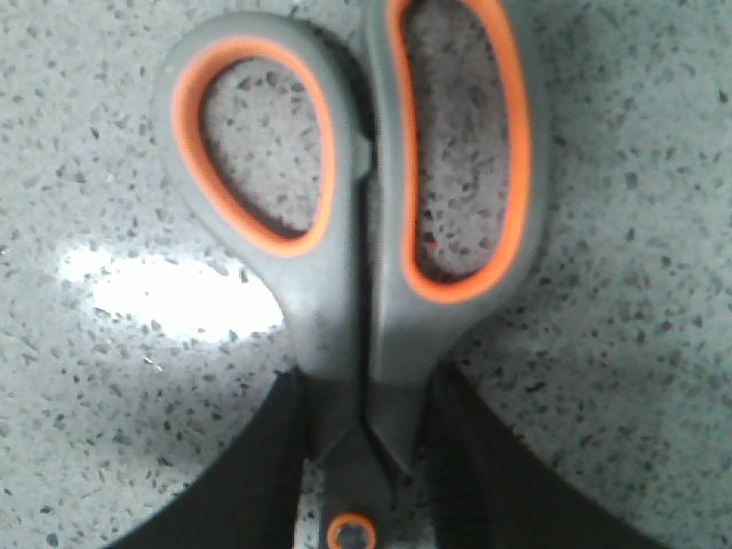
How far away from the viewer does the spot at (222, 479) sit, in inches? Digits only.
3.0
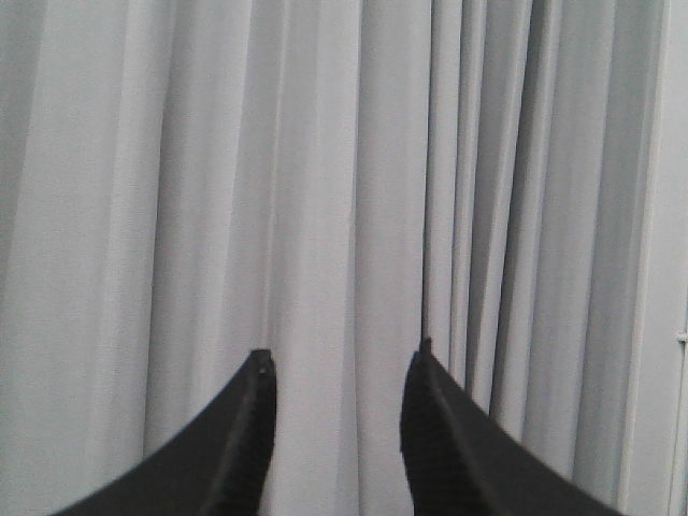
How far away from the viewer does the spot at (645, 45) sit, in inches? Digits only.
37.1
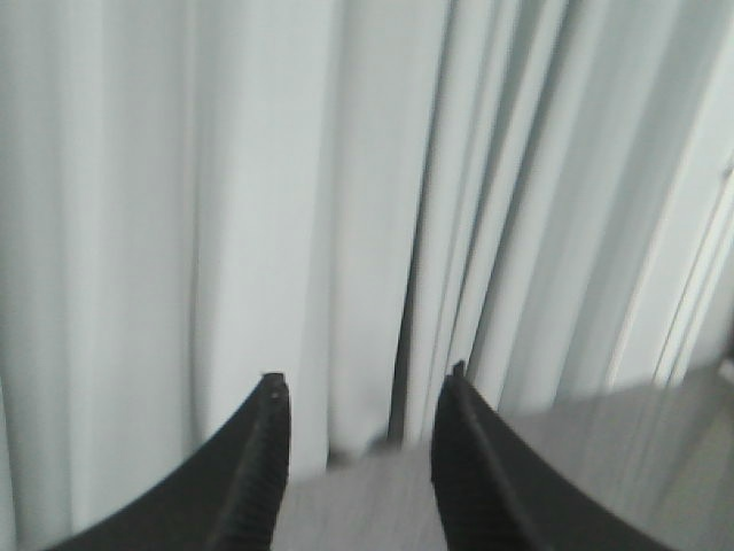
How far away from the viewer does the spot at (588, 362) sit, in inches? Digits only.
32.4
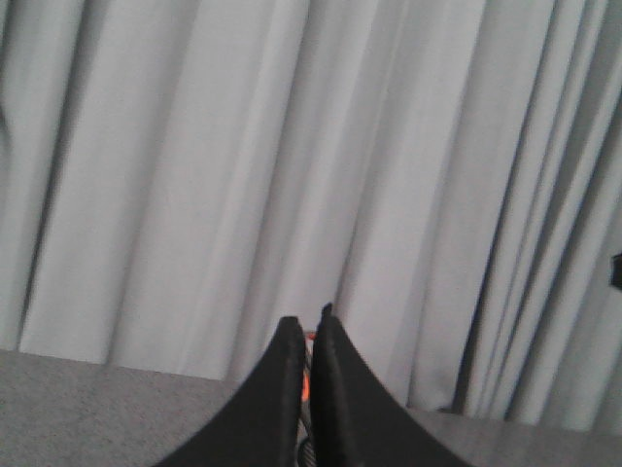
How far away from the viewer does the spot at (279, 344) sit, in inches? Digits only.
3.8
